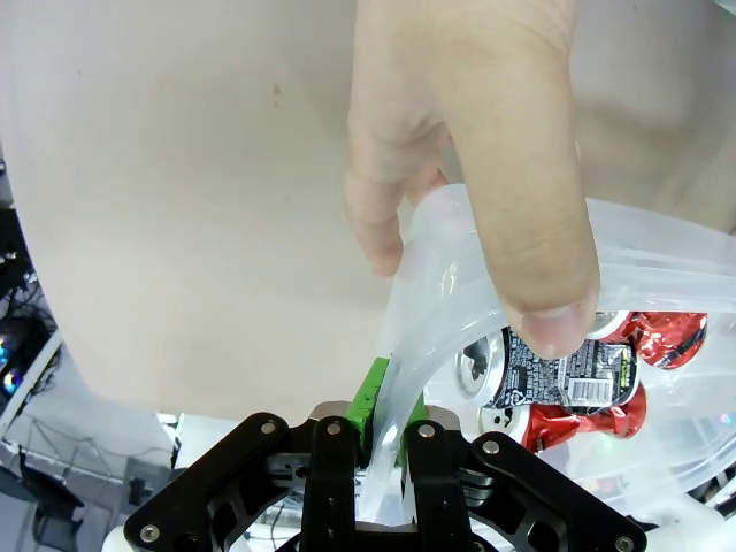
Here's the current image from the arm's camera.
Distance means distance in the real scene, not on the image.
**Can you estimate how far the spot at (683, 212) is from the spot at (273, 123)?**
about 41.8 cm

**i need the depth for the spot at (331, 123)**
about 30.8 cm

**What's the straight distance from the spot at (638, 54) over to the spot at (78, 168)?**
about 48.3 cm

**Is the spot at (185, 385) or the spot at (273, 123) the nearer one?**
the spot at (273, 123)

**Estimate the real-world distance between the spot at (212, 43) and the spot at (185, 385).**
about 35.5 cm

